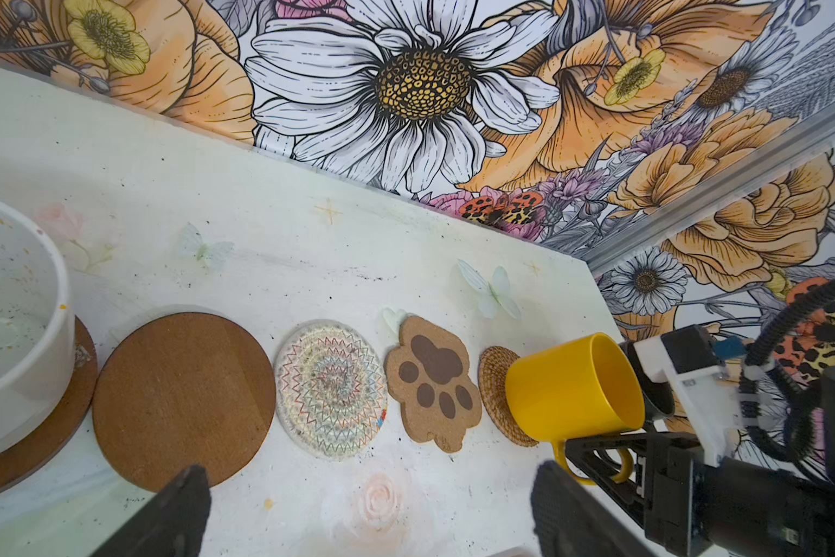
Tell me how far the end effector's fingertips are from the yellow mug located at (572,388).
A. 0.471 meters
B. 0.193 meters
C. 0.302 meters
C.
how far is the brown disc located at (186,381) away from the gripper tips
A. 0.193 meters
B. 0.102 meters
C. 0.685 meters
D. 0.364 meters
A.
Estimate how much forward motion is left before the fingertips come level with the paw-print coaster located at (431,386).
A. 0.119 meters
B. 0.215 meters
B.
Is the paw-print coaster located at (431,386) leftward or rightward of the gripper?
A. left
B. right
B.
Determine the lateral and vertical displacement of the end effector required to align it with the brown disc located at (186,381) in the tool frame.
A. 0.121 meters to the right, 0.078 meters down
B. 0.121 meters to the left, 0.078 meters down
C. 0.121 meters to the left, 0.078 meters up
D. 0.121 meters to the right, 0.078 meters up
B.
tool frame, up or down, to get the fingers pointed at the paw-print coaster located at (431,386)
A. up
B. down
B.
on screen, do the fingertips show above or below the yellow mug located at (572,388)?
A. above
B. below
B.
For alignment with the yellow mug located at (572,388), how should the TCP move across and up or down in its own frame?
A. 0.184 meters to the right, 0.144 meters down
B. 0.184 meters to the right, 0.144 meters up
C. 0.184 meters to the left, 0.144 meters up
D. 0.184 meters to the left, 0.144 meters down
A.
